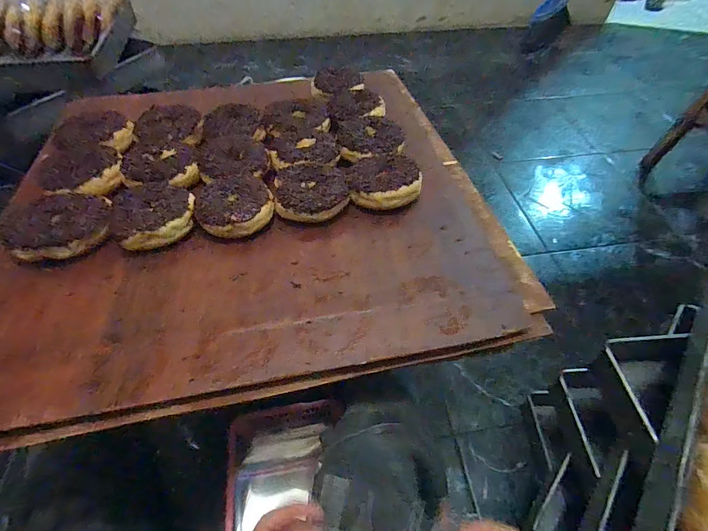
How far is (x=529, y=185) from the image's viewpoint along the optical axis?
1160 millimetres

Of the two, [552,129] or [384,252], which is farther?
[552,129]

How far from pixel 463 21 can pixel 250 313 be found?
2.271m

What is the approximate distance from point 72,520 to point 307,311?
39.5 cm

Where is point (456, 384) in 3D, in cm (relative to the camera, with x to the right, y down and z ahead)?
(21.0, 24.5, 73.1)

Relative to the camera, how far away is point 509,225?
1078 mm

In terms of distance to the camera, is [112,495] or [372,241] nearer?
[372,241]

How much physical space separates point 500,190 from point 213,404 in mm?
1100

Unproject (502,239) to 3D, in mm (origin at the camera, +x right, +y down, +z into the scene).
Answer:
(178, -32, 429)

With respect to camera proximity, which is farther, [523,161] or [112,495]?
[523,161]

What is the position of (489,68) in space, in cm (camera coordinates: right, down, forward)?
(69.6, -101.1, 183.0)

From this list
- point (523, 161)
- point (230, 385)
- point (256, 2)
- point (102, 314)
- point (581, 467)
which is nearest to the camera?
point (230, 385)

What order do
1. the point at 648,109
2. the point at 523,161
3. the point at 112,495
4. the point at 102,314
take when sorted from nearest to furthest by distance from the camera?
the point at 102,314
the point at 112,495
the point at 523,161
the point at 648,109

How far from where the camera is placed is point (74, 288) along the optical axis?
1.229ft

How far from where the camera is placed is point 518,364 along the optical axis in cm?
74.3

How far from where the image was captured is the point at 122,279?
0.381 metres

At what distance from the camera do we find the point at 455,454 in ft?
2.158

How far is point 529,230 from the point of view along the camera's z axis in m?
1.044

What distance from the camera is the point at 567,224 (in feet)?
3.401

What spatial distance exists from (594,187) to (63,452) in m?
1.462

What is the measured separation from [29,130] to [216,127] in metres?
0.497

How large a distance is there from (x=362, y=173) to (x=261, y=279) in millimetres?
184

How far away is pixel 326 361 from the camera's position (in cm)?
32.6
